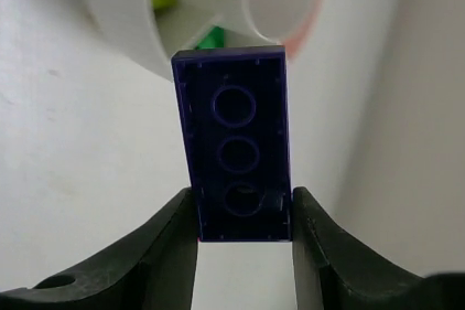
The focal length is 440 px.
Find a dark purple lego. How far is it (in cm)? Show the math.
Location: (230, 91)
Edge pixels: (185, 147), (288, 143)
Apparent size = √((288 - 185)² + (147 - 143)²) = 103 px
Physical size ≈ 3.1 cm
Distance from the camera = focal length · physical size / apparent size = 440 · 3.1 / 103 = 13.2 cm
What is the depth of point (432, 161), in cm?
62.0
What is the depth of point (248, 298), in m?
0.590
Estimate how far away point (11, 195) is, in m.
0.292
